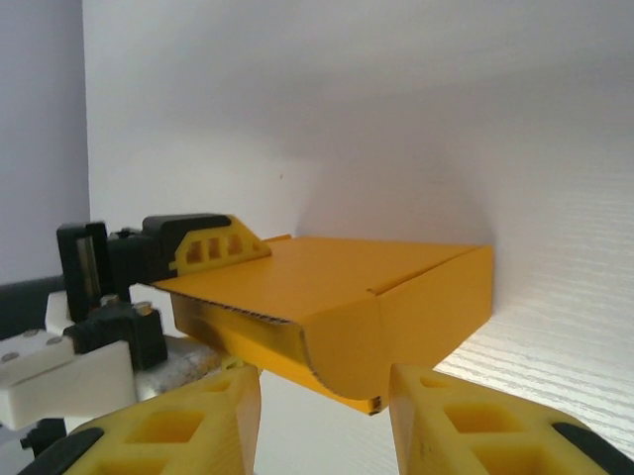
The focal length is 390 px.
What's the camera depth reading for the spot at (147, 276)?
About 18.8 cm
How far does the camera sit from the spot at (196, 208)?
About 40.0 cm
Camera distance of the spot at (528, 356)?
About 19.2 cm
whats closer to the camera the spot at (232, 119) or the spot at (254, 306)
The spot at (254, 306)
